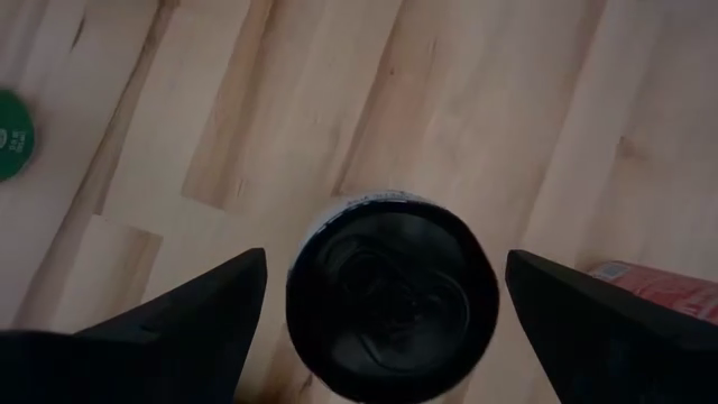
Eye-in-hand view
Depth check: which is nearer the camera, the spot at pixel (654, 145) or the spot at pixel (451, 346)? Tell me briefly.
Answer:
The spot at pixel (451, 346), by the look of it.
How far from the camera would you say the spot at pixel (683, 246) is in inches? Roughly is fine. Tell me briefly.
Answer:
It's about 11 inches away.
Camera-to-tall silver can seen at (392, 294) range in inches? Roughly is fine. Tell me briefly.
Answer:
The depth is 4 inches.
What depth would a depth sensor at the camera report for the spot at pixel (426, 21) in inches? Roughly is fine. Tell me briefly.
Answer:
Somewhere near 10 inches.
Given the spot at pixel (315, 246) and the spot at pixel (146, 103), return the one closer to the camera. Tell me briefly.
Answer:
The spot at pixel (315, 246).
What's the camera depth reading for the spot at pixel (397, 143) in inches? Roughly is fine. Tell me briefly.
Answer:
10 inches, roughly.
